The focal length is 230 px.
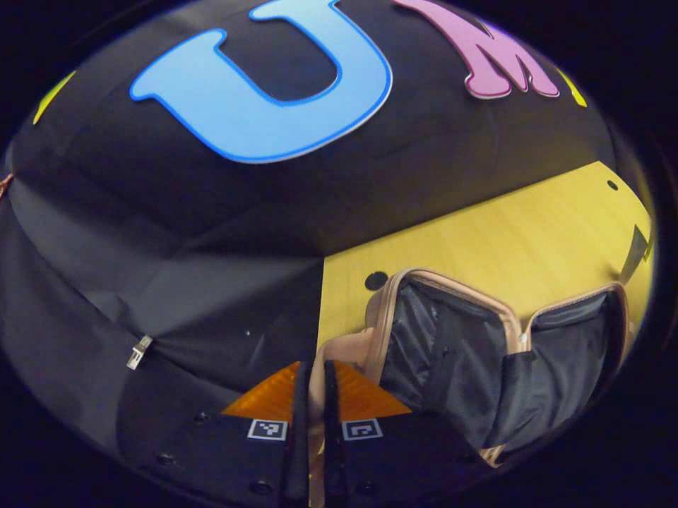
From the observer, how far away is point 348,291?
48.0 cm

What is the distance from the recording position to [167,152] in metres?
0.236

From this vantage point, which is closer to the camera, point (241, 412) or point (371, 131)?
point (241, 412)

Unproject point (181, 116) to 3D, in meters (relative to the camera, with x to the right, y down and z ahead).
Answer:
(-0.207, -0.218, 0.195)

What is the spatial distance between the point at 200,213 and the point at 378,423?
435 millimetres

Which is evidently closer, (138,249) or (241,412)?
(241,412)

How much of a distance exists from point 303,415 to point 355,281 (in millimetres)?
423

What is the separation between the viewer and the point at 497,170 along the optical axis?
14.15 inches

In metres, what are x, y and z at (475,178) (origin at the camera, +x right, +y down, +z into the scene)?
(0.284, -0.176, 0.379)

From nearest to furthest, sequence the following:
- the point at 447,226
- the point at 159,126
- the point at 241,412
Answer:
1. the point at 241,412
2. the point at 159,126
3. the point at 447,226

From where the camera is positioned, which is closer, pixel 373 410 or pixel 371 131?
pixel 373 410

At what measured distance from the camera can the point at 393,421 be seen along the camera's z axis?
2.50 inches

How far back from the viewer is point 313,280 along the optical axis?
1.883 ft

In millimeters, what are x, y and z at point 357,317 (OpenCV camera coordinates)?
(37, 138, 421)

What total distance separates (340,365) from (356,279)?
379 millimetres

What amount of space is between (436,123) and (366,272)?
0.367m

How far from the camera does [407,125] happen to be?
0.940 feet

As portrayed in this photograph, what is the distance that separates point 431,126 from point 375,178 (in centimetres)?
14.7

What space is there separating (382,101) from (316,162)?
0.152 meters

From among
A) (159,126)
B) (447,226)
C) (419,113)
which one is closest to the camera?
(159,126)

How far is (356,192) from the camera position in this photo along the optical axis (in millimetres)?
395

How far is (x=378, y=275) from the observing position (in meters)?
0.473

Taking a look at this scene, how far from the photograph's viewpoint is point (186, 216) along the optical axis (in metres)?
0.357
